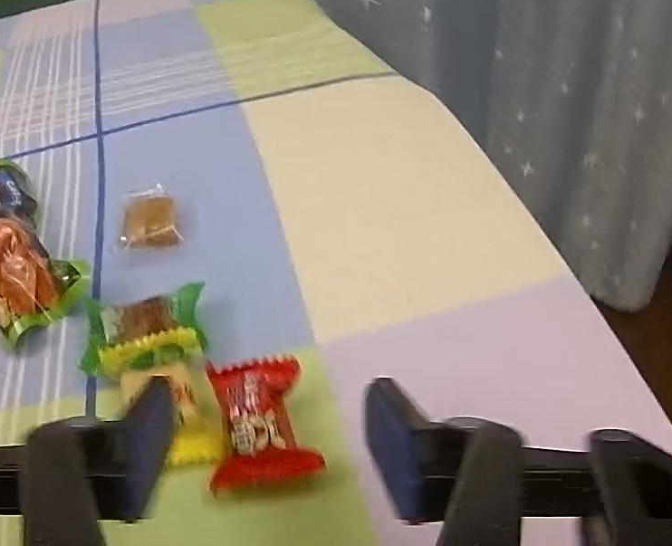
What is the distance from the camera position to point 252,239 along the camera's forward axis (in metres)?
0.269

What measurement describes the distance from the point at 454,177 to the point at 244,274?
10.5 cm

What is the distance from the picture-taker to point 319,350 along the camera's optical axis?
22.4 cm

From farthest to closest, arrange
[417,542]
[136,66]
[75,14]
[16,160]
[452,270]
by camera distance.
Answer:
[75,14] → [136,66] → [16,160] → [452,270] → [417,542]

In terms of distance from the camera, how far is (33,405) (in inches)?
8.20

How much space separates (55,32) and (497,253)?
393 millimetres

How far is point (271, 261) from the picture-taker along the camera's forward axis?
260 mm

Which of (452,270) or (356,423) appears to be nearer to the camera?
(356,423)

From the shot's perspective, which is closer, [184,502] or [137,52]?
[184,502]

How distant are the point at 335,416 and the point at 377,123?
17.6 cm

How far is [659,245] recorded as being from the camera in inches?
45.05

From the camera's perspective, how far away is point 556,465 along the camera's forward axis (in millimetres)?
87

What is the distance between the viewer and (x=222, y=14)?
46.0 cm

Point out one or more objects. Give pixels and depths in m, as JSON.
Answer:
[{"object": "red candy", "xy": [261, 424], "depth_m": 0.182}]

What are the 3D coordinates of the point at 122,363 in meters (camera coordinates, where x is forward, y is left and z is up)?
(0.207, 0.067, -0.029)

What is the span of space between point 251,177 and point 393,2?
61.1cm

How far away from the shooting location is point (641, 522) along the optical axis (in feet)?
0.223

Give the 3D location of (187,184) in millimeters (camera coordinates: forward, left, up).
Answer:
(302, 67, 40)
